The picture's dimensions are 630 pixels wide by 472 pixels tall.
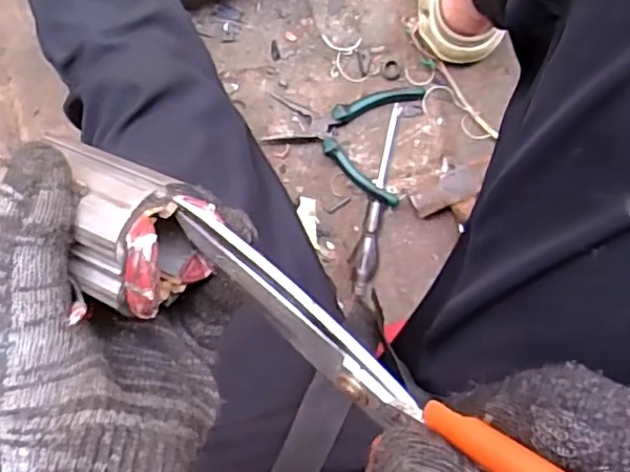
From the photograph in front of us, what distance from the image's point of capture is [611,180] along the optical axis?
285 millimetres

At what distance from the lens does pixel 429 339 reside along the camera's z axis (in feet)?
1.365

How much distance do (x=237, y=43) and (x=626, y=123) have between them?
52.5 centimetres

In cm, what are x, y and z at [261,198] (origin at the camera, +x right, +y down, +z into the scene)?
(-4.3, -3.0, 52.3)

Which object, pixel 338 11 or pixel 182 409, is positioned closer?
pixel 182 409

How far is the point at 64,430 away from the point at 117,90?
0.371 metres

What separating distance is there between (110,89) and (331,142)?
0.258 metres

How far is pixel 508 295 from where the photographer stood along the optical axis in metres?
0.352

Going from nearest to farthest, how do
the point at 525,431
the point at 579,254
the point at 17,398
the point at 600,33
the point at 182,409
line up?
the point at 525,431 → the point at 17,398 → the point at 182,409 → the point at 600,33 → the point at 579,254

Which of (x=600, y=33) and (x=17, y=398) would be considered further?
(x=600, y=33)

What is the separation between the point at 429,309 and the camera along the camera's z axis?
1.387ft

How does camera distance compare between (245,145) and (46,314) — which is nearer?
(46,314)

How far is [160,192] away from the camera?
0.697 ft

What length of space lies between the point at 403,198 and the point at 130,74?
323 millimetres

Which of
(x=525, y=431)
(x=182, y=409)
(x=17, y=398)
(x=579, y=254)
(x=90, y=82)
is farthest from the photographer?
(x=90, y=82)

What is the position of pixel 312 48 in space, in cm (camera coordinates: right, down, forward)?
(-0.3, -20.8, 71.0)

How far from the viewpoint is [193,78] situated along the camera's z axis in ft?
1.781

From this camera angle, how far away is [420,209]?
0.682 meters

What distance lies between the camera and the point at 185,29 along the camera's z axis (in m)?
0.604

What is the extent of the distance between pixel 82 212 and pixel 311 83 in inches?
21.15

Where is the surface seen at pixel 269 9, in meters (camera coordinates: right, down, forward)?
(-0.051, -0.251, 0.710)

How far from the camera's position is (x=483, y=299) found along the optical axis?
367 millimetres

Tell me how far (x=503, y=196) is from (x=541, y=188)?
2.8cm
